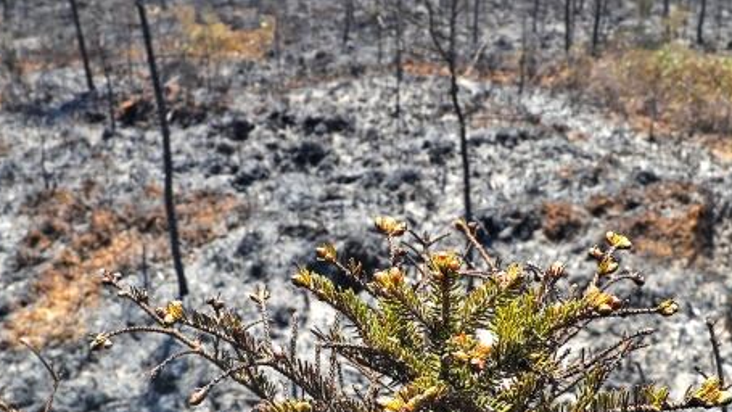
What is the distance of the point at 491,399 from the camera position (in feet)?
6.35

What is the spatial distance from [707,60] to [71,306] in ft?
75.1

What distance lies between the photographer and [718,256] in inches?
396

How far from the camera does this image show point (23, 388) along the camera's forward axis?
8.52 m

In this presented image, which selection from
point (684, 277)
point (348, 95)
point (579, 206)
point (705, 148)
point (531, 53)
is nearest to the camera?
point (684, 277)

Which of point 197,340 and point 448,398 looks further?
point 197,340

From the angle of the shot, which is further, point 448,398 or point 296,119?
point 296,119

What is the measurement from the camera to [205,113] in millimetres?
18401

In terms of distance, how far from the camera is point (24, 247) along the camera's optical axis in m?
11.8

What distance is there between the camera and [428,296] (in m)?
2.20

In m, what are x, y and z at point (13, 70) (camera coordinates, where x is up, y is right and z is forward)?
(4.51, -11.48, 21.48)

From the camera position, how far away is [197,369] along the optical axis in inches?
344

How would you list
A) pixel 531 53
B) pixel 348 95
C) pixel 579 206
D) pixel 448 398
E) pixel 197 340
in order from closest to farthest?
pixel 448 398 < pixel 197 340 < pixel 579 206 < pixel 348 95 < pixel 531 53

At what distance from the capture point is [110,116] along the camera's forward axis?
18.1 metres

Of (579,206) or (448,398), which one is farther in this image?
(579,206)

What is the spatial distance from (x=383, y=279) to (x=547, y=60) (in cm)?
2476

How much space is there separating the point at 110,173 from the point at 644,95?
1547 cm

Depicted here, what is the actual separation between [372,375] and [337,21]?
3540cm

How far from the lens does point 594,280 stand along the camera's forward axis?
1972mm

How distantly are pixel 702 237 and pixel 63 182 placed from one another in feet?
42.9

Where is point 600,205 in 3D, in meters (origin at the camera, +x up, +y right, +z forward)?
(0.02, 4.47, 11.52)

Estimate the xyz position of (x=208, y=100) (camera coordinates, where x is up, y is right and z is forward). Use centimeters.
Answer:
(322, -472, 1933)

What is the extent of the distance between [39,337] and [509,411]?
29.9 ft
